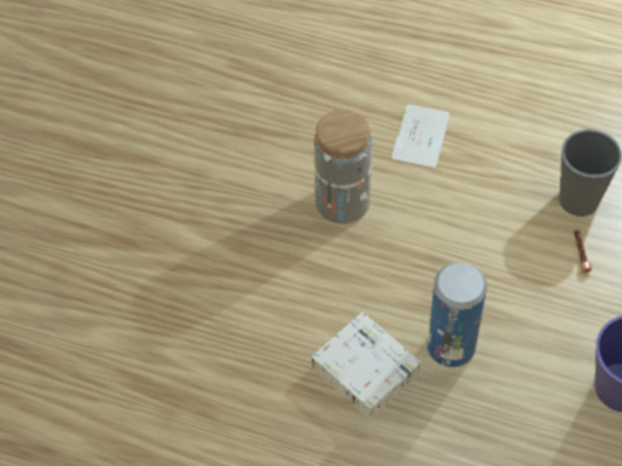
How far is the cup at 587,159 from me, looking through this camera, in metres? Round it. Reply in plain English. In camera coordinates, the cup at 587,159 has a depth of 1.5 m.
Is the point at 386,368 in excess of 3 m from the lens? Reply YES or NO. NO
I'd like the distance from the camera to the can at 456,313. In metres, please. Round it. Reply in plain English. The distance from the camera to the can at 456,313 is 1.3 m.
